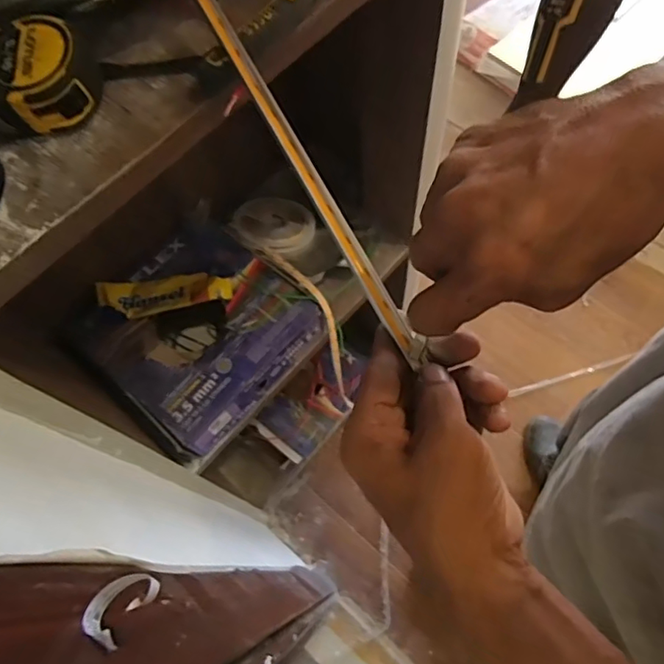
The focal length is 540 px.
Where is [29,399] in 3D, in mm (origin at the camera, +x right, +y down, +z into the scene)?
(-222, 50, 401)

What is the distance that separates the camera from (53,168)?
34.2 centimetres

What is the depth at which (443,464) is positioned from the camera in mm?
246

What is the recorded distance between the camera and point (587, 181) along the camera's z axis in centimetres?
20.9

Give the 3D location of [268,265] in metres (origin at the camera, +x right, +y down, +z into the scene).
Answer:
(-0.092, -0.096, 0.788)

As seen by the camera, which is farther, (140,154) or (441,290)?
(140,154)

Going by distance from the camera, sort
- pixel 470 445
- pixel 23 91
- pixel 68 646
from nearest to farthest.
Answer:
pixel 68 646
pixel 470 445
pixel 23 91

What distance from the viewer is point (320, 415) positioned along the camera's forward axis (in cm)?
121.9

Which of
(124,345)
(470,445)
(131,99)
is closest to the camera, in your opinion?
(470,445)

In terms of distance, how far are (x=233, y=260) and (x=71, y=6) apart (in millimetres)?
451

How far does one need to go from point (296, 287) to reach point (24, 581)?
0.613 meters

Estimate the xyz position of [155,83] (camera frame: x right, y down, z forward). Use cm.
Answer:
(-11.8, -16.6, 36.6)

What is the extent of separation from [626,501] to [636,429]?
0.166 ft

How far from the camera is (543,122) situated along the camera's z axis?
0.229 metres

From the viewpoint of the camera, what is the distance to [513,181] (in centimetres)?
21.8

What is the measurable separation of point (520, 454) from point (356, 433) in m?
1.144

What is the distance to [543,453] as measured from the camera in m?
1.259

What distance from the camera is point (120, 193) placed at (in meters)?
0.343

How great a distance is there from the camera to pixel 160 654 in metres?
0.212

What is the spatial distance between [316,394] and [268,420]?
0.131 m

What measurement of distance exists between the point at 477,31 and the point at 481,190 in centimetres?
172.5

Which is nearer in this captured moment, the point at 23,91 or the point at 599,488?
the point at 23,91

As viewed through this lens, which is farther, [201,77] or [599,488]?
[599,488]
